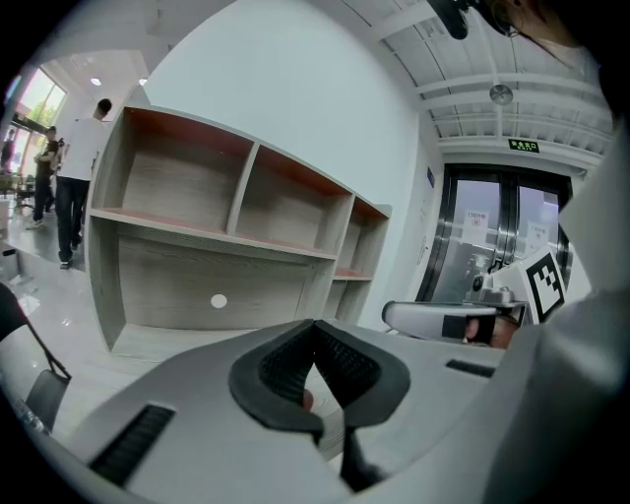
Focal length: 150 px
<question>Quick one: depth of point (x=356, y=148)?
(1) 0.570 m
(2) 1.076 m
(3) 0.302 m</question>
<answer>1</answer>
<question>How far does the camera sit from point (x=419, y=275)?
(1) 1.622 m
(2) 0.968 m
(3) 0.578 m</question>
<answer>1</answer>
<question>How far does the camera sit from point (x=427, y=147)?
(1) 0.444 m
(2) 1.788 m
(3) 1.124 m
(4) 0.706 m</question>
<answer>3</answer>
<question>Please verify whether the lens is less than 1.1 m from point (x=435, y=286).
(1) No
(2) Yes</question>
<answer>1</answer>
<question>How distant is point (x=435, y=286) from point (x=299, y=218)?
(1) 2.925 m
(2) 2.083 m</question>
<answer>2</answer>
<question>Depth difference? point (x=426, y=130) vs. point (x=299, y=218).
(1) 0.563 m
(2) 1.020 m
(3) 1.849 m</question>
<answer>1</answer>
